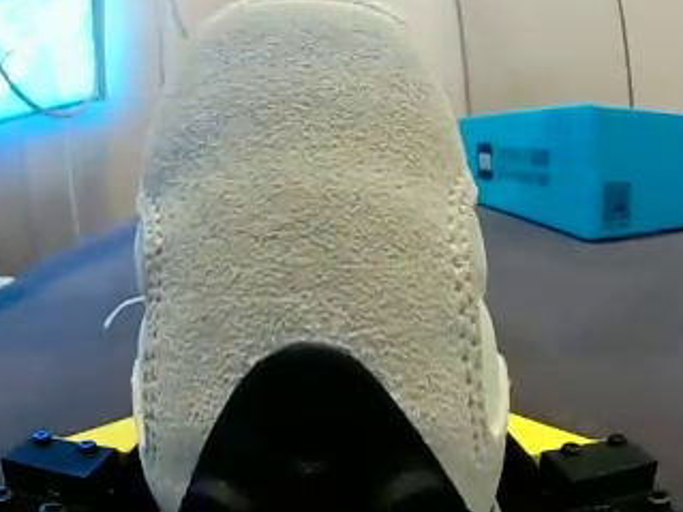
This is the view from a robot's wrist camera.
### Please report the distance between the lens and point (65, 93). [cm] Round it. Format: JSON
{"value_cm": 161}

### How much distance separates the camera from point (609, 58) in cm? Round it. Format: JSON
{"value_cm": 164}

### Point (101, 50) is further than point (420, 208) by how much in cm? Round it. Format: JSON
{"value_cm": 152}

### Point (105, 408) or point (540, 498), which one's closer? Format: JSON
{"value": "point (540, 498)"}

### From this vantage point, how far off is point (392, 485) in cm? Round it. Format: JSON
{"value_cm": 6}

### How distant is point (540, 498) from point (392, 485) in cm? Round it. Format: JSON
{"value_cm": 4}

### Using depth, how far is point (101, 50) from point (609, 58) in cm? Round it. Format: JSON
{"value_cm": 226}

